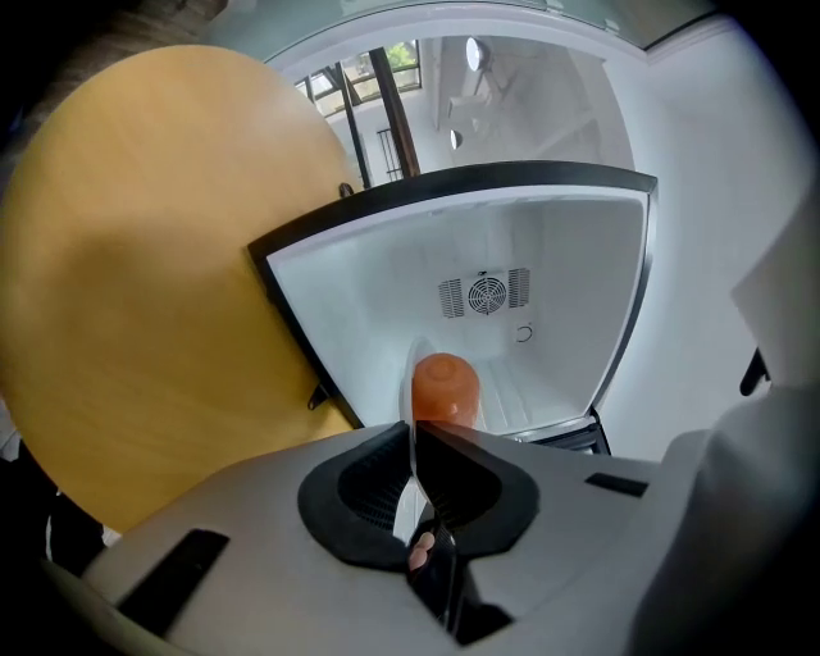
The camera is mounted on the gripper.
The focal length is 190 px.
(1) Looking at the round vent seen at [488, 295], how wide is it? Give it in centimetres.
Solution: 8.2 centimetres
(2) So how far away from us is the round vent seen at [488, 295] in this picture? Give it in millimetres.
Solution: 391 millimetres
